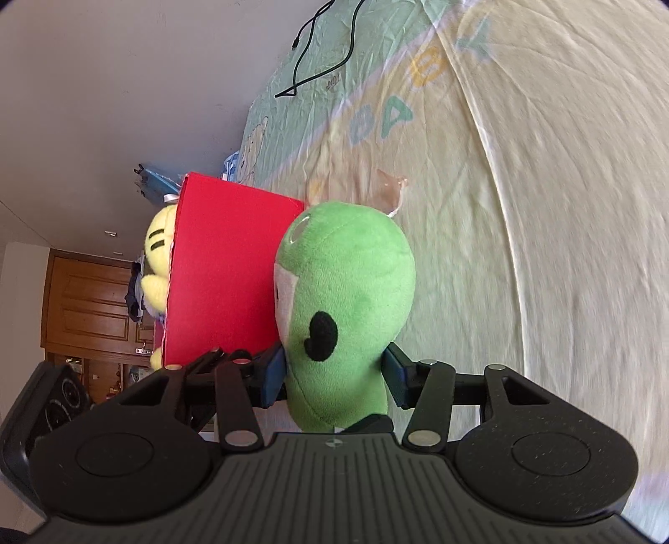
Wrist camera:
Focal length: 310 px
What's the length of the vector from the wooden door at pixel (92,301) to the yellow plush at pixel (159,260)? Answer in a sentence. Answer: They're about 109.7 inches apart.
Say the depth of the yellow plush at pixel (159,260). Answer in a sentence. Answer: The yellow plush at pixel (159,260) sits about 9.6 inches away.
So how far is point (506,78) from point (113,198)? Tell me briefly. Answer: Approximately 59.2 inches.
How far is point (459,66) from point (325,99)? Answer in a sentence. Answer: My estimate is 8.0 inches.
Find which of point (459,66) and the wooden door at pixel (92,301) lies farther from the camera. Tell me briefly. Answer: The wooden door at pixel (92,301), by depth.
